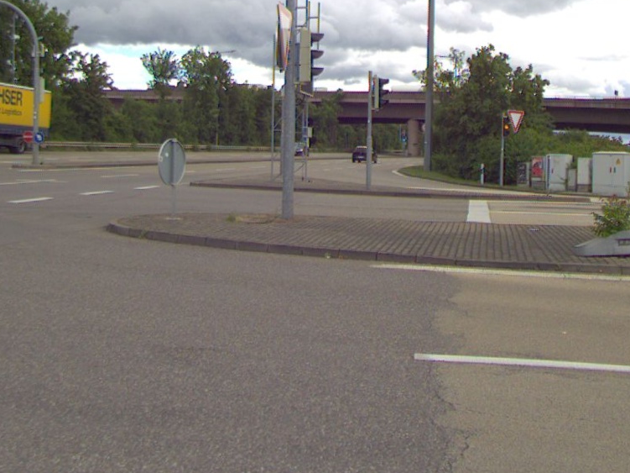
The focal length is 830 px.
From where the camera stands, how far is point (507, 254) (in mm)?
10310

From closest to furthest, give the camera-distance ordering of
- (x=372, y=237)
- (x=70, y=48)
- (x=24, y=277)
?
(x=24, y=277)
(x=372, y=237)
(x=70, y=48)

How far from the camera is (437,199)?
64.9 ft

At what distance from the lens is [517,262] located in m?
9.86

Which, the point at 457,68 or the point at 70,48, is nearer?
the point at 457,68

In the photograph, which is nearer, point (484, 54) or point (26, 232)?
point (26, 232)

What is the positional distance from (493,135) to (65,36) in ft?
115

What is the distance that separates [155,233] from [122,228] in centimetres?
61

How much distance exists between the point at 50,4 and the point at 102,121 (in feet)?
45.2

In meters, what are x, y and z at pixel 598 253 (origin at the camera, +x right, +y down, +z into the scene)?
(3.47, 0.18, 10.22)

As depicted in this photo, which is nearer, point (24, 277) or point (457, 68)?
point (24, 277)

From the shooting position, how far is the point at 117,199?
16.3 meters

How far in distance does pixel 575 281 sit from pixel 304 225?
4.32m

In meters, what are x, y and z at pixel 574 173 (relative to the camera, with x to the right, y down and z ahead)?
(11.40, -2.70, 36.41)

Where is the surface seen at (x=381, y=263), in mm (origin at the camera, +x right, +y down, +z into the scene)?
(731, 273, 9226)

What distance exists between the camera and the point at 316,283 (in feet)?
26.5

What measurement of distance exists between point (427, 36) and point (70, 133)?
28463mm

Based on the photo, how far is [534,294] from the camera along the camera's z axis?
7.92 m

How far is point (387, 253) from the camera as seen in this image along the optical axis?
10.3 metres

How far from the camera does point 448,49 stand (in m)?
51.4

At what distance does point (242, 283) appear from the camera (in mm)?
7935

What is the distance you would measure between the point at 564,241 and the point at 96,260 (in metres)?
6.05

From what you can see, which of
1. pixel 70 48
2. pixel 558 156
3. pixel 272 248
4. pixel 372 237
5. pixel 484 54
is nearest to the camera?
pixel 272 248
